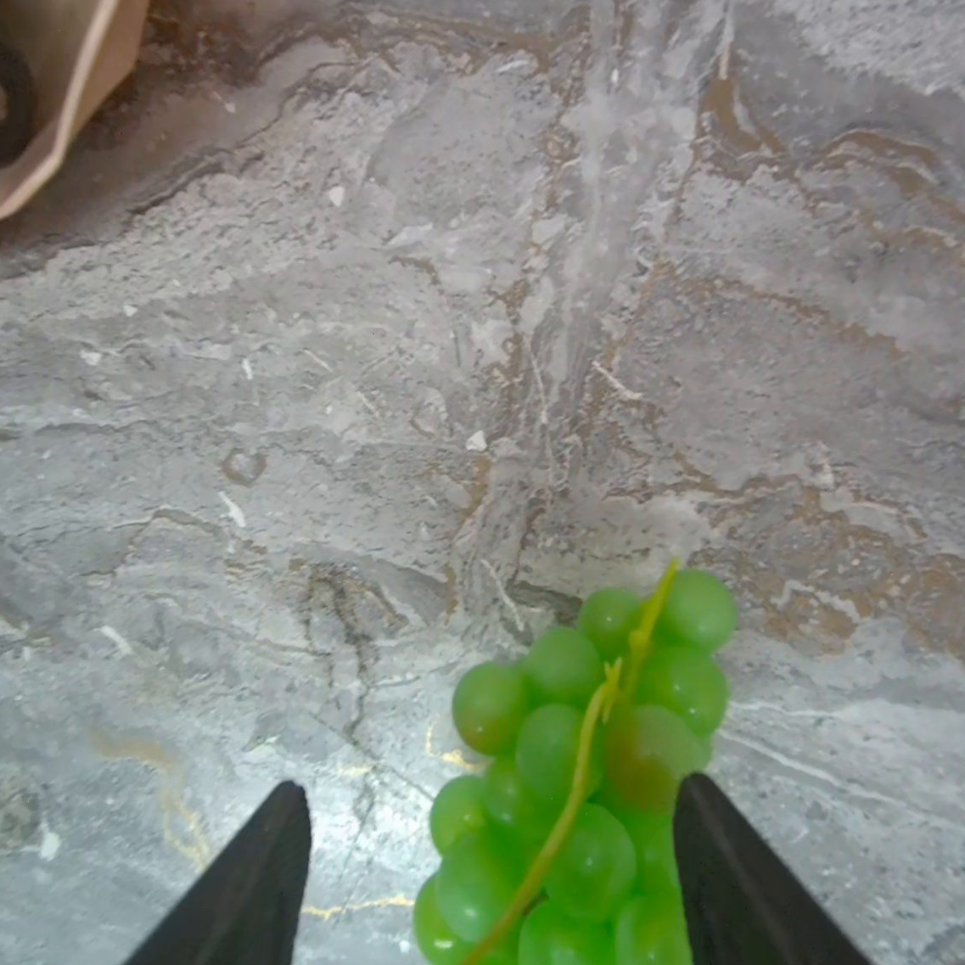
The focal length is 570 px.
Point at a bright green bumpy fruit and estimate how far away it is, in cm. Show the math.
Location: (567, 953)
Opposite edges: (519, 951), (614, 951)
Size in pixels = 614 - 519 = 95 px
Real size ~ 1.8 cm
Depth = focal length * real size / size in pixels = 570 * 1.8 / 95 = 10.8 cm
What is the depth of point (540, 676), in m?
0.12
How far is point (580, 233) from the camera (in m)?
0.17
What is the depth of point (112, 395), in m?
0.19
